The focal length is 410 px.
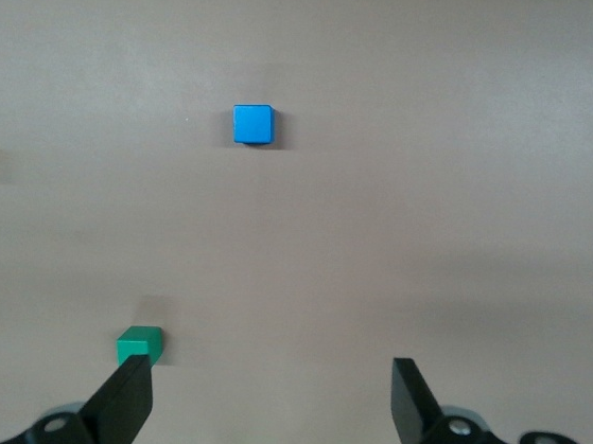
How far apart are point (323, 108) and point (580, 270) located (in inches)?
17.93

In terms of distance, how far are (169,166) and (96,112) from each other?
132mm

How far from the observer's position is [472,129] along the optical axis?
577 millimetres

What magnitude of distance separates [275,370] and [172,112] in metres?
0.430

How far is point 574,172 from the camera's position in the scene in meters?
0.579

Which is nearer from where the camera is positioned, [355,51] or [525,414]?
[355,51]

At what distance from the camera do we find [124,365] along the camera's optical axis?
0.149 m

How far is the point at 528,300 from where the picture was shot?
618 millimetres

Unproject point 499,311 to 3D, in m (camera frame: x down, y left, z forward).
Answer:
(0.137, -0.312, 0.624)

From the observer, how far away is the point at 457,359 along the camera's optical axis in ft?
2.109

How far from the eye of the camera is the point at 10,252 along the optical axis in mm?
651

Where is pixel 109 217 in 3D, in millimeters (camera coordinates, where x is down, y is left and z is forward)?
(-7, 287, 632)

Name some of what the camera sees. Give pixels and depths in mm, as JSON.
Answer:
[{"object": "blue cube", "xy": [254, 124], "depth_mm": 540}, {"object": "green cube", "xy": [140, 343], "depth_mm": 615}]

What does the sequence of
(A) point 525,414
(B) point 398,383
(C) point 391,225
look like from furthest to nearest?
(A) point 525,414
(C) point 391,225
(B) point 398,383

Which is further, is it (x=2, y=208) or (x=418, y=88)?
(x=2, y=208)

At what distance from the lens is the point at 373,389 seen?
66.0 centimetres

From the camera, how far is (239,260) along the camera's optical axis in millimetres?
633

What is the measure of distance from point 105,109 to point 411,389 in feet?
2.001
